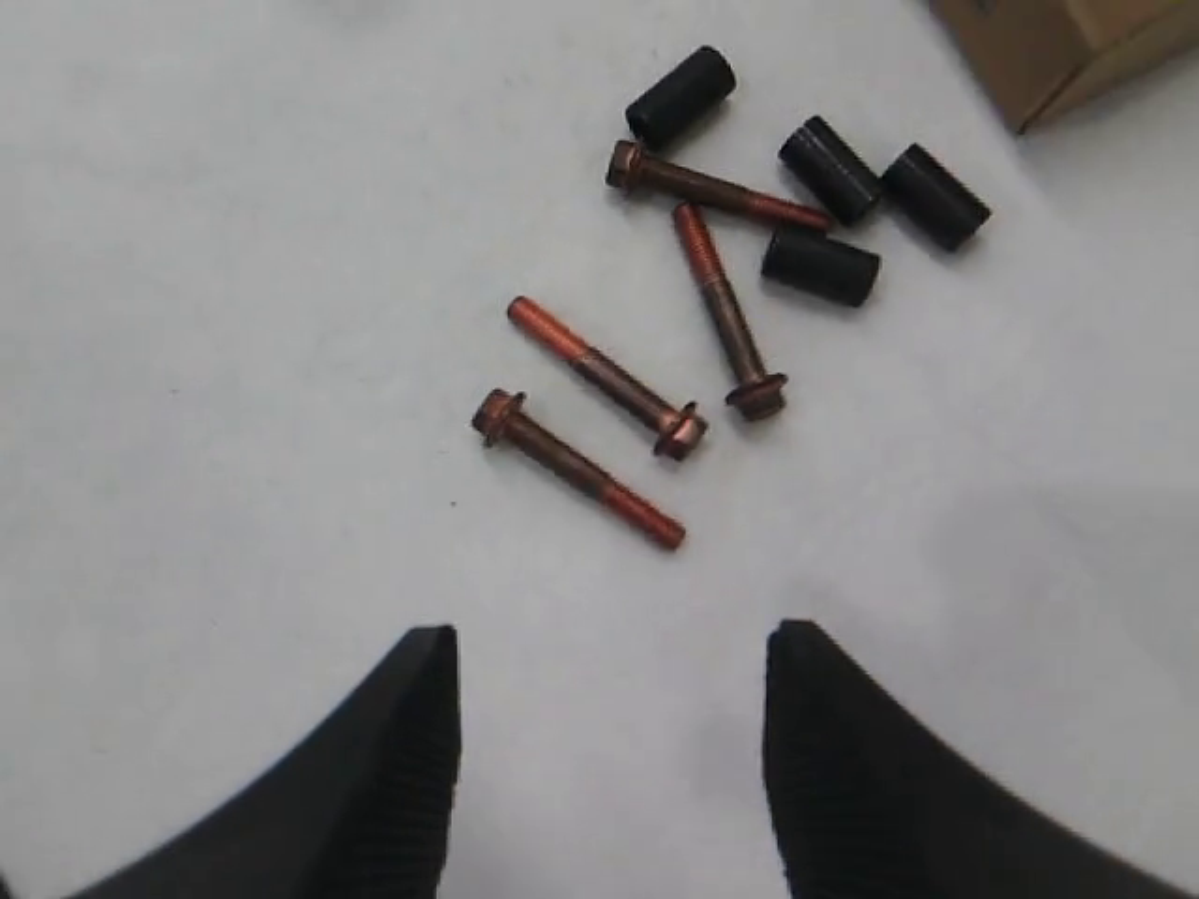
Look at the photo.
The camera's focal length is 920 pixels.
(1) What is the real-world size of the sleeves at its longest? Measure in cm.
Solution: Roughly 3.4 centimeters
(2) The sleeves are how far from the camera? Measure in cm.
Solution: Roughly 29.1 centimeters
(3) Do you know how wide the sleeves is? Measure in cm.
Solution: Roughly 1.8 centimeters
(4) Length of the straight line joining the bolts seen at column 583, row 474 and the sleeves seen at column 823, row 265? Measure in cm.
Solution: Roughly 10.0 centimeters
